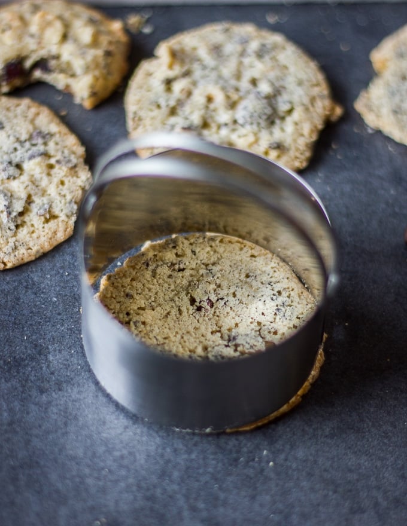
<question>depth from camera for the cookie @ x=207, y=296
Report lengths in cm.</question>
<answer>It's 30.0 centimeters away.</answer>
